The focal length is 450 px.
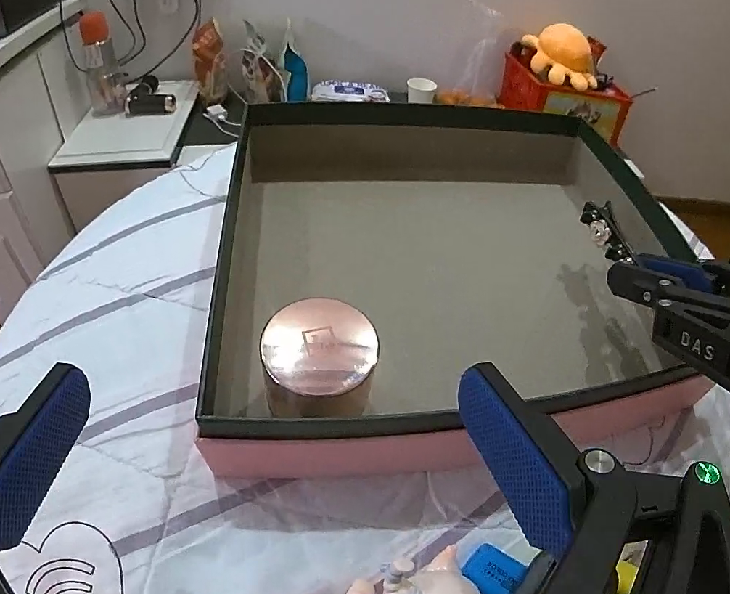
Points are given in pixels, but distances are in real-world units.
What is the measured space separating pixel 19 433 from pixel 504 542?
0.192 m

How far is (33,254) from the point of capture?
30.04 inches

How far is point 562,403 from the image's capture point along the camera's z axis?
16.5cm

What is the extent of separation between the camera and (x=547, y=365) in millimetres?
237

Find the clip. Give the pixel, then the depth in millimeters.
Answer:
(599,232), 252 millimeters

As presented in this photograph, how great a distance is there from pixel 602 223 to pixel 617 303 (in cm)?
5.9

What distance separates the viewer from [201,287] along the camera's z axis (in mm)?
248

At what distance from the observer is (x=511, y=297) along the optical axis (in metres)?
0.267

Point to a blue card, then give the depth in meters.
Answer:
(494, 570), 0.159 meters

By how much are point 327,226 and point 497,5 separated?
3.449 ft

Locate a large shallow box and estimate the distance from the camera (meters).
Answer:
(425, 116), 0.313 meters

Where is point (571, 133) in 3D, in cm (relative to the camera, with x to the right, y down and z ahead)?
(18.3, -12.9, 33.6)

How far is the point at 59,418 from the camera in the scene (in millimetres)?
82

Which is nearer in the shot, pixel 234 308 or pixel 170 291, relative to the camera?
pixel 234 308

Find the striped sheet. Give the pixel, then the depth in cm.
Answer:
(107, 283), 24.0 cm

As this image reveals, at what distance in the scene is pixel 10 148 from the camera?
61.7 centimetres

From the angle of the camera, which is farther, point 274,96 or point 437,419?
point 274,96

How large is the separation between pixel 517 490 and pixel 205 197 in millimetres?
284

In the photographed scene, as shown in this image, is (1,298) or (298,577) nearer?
(298,577)

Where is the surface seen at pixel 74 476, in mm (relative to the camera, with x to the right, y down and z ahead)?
(-127, 89, 163)

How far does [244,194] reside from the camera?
267 millimetres

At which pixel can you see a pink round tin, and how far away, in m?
(320, 367), 0.165 m
